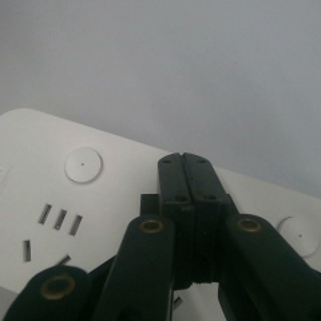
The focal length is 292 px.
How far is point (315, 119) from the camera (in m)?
0.156
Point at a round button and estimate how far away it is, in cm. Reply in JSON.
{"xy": [83, 165], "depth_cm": 11.6}
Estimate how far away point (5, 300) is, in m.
0.130
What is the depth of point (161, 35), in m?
0.176
